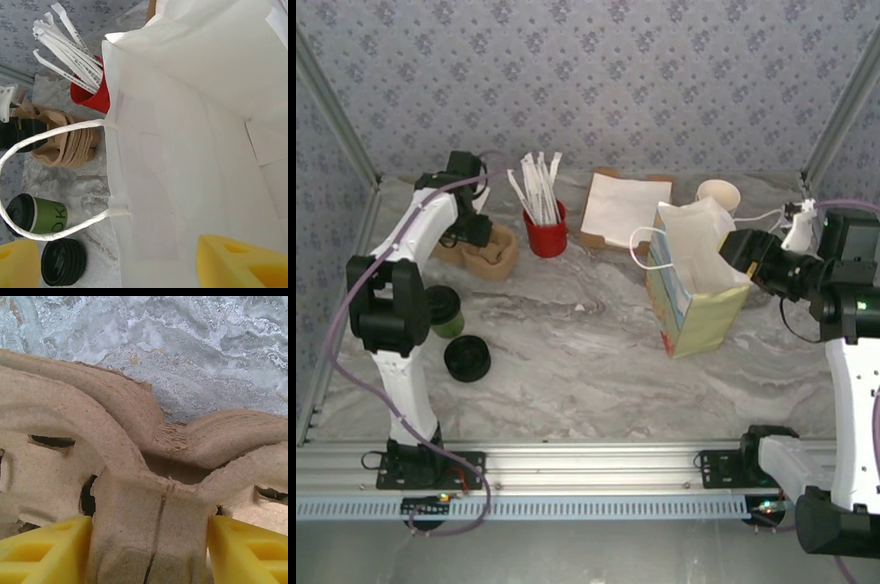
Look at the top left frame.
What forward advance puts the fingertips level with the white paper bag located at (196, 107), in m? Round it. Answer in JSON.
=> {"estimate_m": 0.23}
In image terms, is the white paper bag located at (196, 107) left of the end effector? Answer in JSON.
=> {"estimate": false}
